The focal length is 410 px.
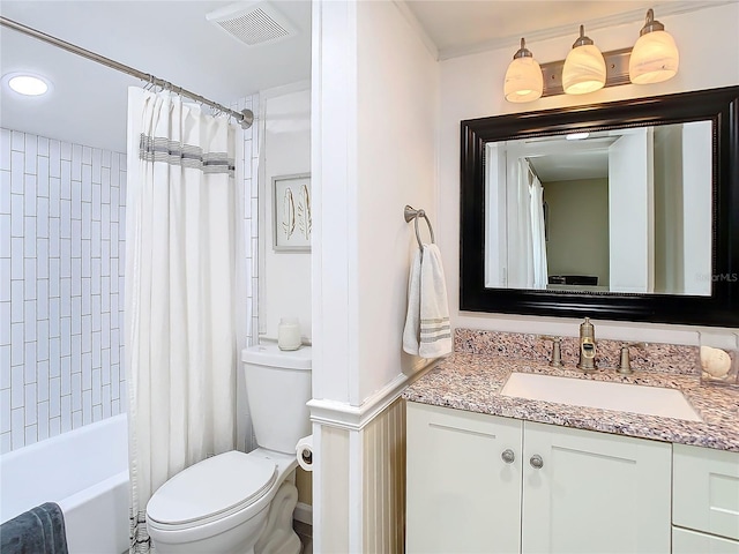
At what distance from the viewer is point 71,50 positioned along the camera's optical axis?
54.3 inches

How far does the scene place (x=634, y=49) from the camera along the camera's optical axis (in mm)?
1418

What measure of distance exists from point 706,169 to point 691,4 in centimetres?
58

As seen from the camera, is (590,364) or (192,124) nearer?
(590,364)

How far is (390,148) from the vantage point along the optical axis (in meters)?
1.40

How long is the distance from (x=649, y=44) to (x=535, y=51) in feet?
1.41

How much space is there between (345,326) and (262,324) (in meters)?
1.07

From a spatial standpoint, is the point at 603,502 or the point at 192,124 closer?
the point at 603,502

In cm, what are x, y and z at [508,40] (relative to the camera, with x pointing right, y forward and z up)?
(57, 170, 97)

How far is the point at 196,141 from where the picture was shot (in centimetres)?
188

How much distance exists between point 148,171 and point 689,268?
207 cm

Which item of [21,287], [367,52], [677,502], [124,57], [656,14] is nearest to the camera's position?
[677,502]

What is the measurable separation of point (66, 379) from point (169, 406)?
1180 millimetres

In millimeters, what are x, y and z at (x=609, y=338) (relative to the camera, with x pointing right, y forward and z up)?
(913, 1582, -236)

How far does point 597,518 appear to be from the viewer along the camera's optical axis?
1081 mm

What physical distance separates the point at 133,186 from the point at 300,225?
0.74m

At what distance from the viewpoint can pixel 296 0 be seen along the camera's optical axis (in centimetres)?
144

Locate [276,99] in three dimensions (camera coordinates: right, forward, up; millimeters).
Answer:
(-481, 2146, 917)

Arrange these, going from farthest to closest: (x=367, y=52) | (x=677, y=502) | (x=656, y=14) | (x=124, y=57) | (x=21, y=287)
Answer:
(x=21, y=287)
(x=124, y=57)
(x=656, y=14)
(x=367, y=52)
(x=677, y=502)

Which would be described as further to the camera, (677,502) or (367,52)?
(367,52)

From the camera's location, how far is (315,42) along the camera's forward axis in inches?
49.2

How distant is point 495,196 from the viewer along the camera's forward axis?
1.74 metres

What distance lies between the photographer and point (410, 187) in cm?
157
